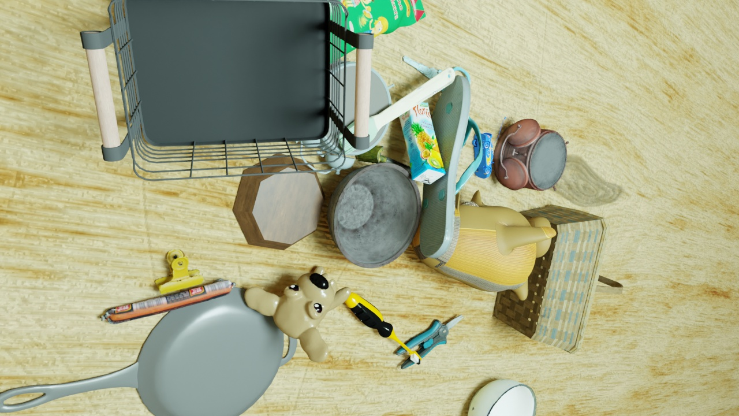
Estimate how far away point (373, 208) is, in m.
0.70
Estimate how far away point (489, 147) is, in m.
0.86
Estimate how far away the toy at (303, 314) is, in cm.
70.1
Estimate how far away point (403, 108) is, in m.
0.71
